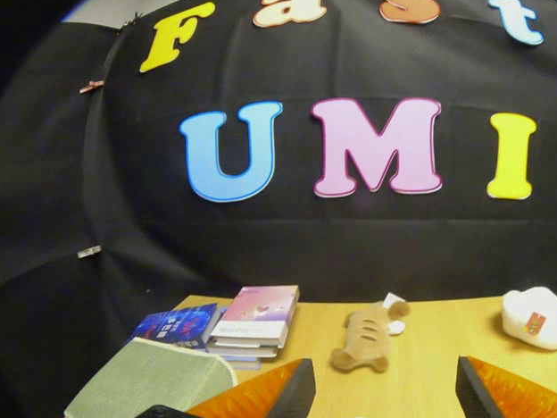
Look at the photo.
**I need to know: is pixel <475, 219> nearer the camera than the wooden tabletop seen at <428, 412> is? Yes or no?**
no

